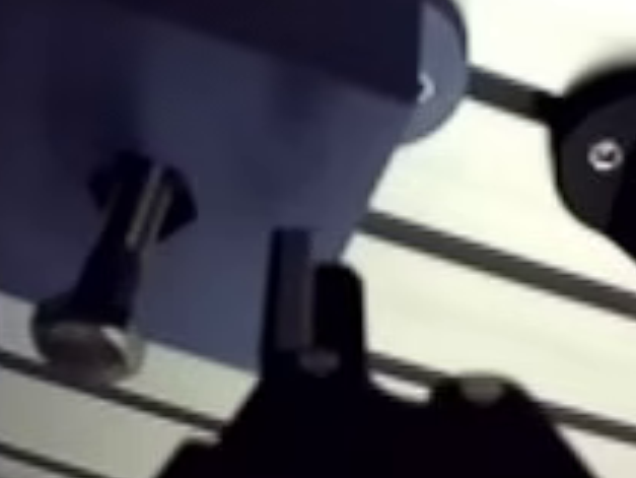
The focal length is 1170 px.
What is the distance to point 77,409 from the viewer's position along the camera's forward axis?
36.5cm

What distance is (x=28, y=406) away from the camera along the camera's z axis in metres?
0.366

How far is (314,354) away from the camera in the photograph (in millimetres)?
136

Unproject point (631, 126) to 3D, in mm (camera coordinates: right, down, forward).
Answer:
(71, -25, 256)

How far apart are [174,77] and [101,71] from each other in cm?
1.2

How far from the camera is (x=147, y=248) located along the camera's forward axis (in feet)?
0.640

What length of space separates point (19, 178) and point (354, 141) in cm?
6.1

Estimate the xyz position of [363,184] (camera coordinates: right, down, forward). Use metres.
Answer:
(0.008, -0.009, 0.196)

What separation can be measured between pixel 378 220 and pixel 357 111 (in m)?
0.116

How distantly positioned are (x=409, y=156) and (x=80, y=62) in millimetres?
113

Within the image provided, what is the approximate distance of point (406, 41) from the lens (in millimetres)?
197

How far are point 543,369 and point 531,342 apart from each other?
0.012 m

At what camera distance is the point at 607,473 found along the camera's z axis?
359 mm

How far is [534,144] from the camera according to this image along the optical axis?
0.274 metres

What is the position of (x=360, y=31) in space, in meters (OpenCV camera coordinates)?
(0.007, -0.035, 0.195)

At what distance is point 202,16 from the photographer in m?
0.183

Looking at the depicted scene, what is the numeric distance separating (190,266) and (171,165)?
0.073 feet

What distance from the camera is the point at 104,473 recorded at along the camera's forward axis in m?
0.386
